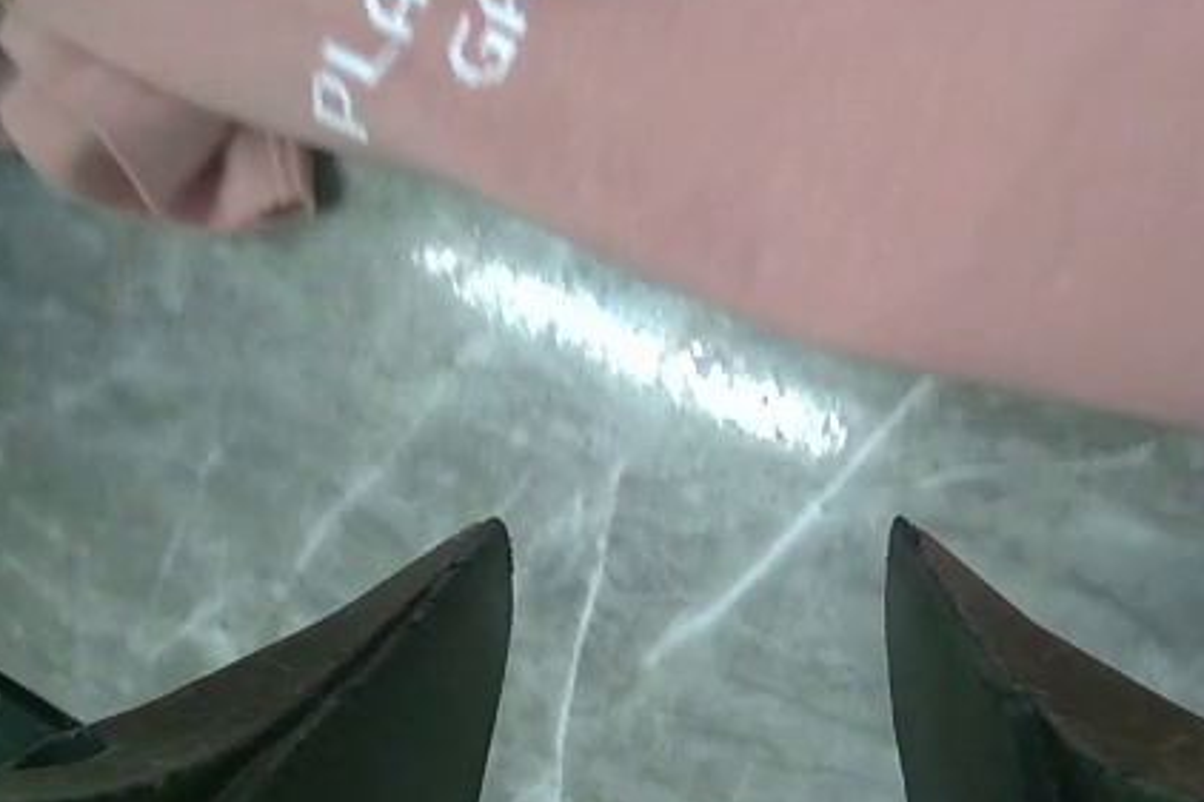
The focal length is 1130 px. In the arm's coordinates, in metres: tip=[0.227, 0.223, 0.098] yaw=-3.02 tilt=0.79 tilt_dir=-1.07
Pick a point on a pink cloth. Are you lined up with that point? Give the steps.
Pink cloth: pixel (1145, 75)
Where the gripper would land if lowered straight down: (864, 443)
Offset right in the picture ~ 0.052 m
Offset up in the picture ~ 0.069 m
Picture right, in the arm's axes = (cos(yaw), sin(yaw)) = (cos(-3.02), sin(-3.02)) = (-0.993, -0.121)
Picture up, in the arm's axes = (-sin(yaw), cos(yaw)) = (0.121, -0.993)
Move = offset right * picture right + offset up * picture up = 0.052 * (-0.993, -0.121) + 0.069 * (0.121, -0.993) = (-0.043, -0.075) m
Target = tip + move = (0.227, 0.223) + (-0.043, -0.075) = (0.184, 0.148) m
Length of the move = sqrt((-0.043)**2 + (-0.075)**2) = 0.086 m
Lined up (within 0.02 m)? 0.086 >= 0.02, so no
